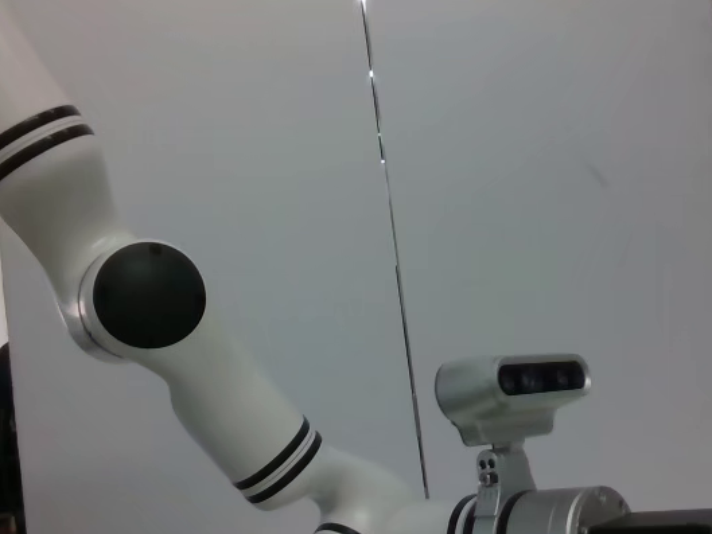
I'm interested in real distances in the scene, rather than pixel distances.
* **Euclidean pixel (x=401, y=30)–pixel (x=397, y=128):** 11.1 centimeters
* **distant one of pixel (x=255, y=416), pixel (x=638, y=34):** pixel (x=638, y=34)
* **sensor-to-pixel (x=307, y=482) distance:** 55.7 centimeters
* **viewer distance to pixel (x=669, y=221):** 91.7 centimeters
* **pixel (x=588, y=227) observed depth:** 90.9 centimeters
